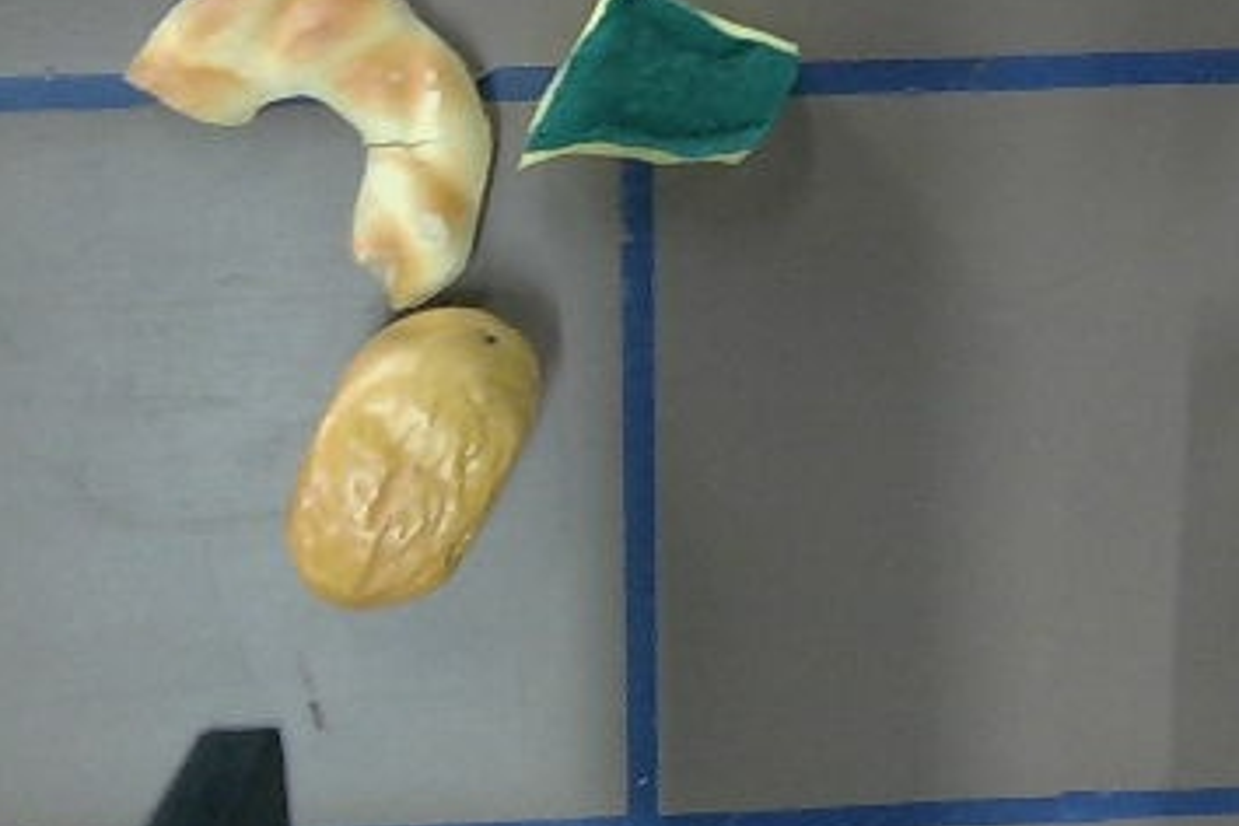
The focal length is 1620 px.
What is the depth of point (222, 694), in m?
0.49
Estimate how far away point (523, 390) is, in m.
0.45
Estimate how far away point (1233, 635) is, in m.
0.51
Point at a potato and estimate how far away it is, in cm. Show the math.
Pixel: (418, 435)
Opposite edges: (336, 604), (481, 313)
Span in the image = √((481 - 336)² + (604 - 313)²) = 325 px
Real span ≈ 9.0 cm
Depth = focal length · real span / span in the image = 1620 · 9.0 / 325 = 44.9 cm
